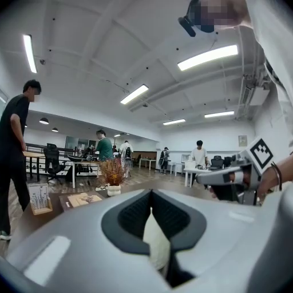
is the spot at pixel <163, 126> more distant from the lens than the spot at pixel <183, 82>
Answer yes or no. Yes.
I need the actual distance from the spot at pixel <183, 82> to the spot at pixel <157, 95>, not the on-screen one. 1.20 m.
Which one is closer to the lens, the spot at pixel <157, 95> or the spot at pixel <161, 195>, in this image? The spot at pixel <161, 195>.
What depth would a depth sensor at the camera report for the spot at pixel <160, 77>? 2.43 m.
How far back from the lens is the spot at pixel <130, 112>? 4.40 m.
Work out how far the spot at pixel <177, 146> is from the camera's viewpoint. 5.01 m.
